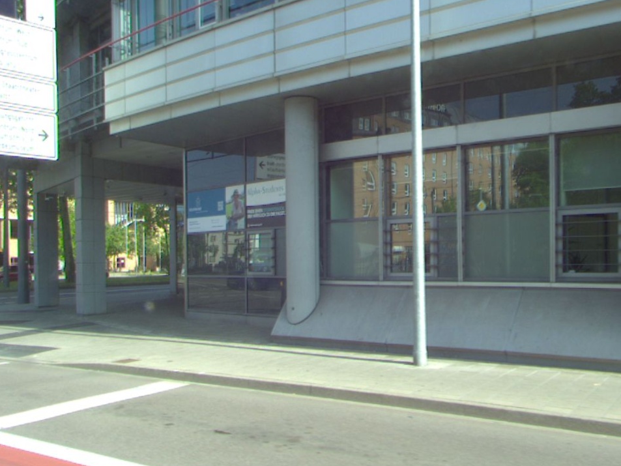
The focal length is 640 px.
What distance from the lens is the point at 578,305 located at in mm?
8866

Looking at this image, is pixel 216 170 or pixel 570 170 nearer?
pixel 570 170

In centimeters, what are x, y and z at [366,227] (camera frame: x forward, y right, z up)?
(1161, 102, 10)

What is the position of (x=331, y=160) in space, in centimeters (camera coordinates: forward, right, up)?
(1189, 39, 128)

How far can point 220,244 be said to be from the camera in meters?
15.7

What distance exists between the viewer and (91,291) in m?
18.8

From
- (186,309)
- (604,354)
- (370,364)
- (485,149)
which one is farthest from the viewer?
(186,309)

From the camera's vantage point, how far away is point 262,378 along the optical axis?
8.32 m

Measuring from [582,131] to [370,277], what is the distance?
4.28m

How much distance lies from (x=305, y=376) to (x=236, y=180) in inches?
307

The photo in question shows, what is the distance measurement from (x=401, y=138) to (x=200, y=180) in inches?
271

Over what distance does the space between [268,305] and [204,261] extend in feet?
8.12

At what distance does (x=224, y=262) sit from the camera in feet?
51.0

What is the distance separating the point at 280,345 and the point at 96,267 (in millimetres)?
9529

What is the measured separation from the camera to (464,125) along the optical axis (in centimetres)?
1038

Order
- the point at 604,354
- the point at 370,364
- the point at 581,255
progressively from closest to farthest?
the point at 604,354 < the point at 370,364 < the point at 581,255

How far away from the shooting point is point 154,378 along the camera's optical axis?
365 inches

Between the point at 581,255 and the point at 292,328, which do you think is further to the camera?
the point at 581,255

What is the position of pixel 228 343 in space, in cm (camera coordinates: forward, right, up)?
(1161, -147, -194)

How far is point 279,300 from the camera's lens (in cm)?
1409

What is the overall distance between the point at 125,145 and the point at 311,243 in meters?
8.08

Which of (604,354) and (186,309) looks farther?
(186,309)

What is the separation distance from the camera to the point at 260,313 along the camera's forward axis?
1453 cm
